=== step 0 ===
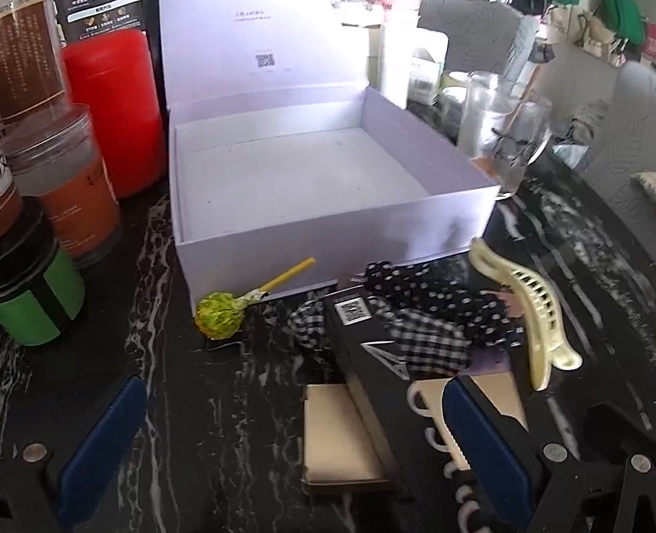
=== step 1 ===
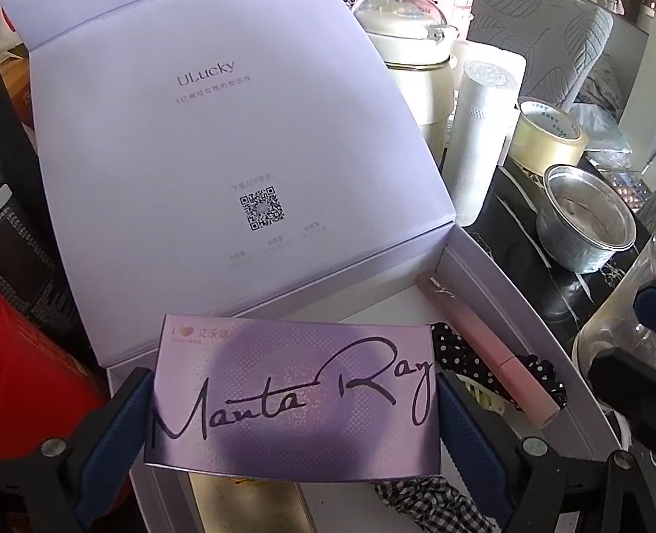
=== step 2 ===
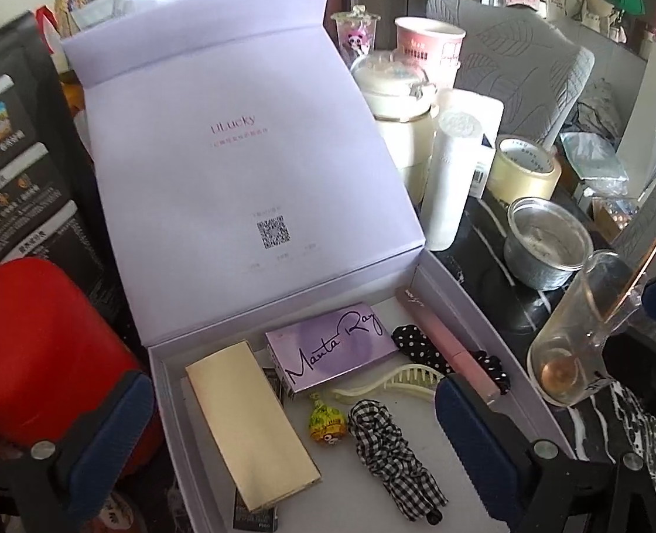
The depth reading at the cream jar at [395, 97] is 27.8 cm.
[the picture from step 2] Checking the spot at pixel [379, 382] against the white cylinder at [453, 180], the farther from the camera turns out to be the white cylinder at [453, 180].
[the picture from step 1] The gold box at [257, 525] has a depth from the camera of 11.6 cm.
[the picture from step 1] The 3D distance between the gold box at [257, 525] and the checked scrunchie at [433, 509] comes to 9.0 cm.
